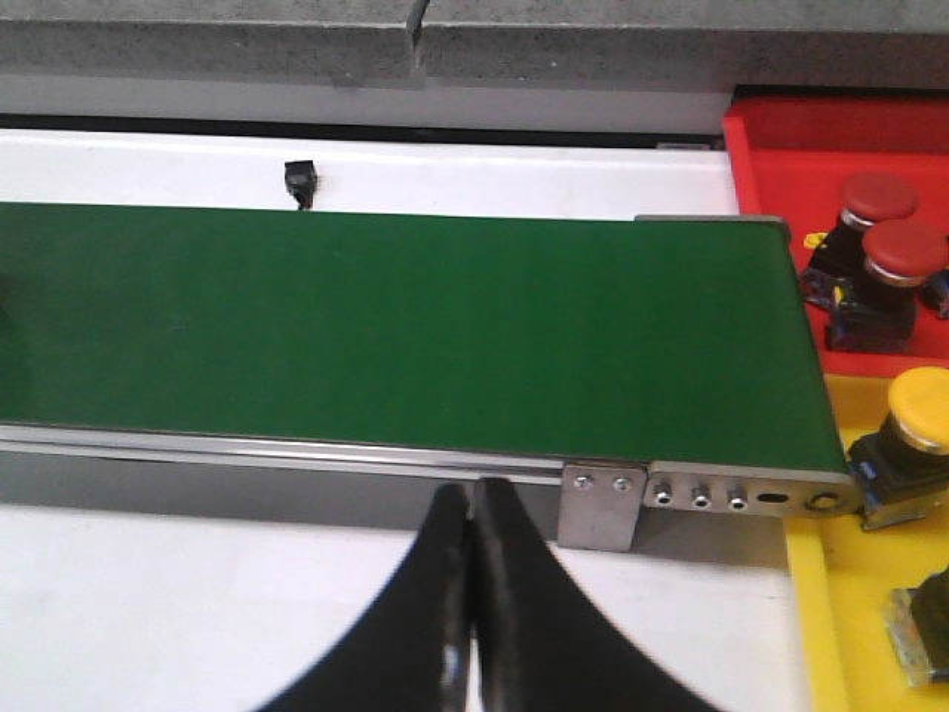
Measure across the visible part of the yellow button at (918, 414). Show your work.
True size ~ 3.4 cm
Edge pixels: (918, 368), (918, 448)
Apparent size = 448 - 368 = 80 px
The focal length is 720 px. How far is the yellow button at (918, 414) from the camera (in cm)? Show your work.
Distance = focal length * true size / apparent size = 720 * 3.4 / 80 = 30.6 cm
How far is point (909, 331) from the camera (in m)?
0.370
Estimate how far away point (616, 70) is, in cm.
49.3
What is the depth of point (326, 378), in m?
0.321
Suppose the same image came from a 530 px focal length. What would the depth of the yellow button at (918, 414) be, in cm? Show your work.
Distance = focal length * true size / apparent size = 530 * 3.4 / 80 = 22.5 cm
